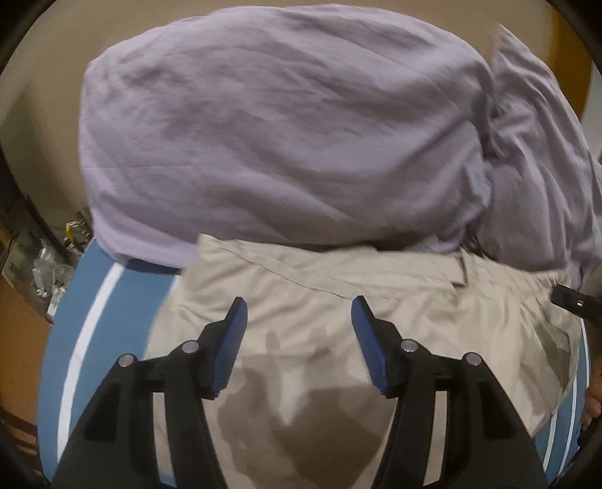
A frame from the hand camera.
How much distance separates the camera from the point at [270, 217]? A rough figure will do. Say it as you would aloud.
Twenty-four centimetres
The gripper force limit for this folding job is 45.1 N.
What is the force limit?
The force limit is 45.1 N.
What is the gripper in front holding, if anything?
It isn't holding anything between its jaws.
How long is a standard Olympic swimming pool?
50 metres
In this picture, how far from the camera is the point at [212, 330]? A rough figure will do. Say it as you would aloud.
Nine centimetres
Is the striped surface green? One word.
No
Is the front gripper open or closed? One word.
Open
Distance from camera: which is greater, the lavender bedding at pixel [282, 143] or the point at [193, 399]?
The lavender bedding at pixel [282, 143]
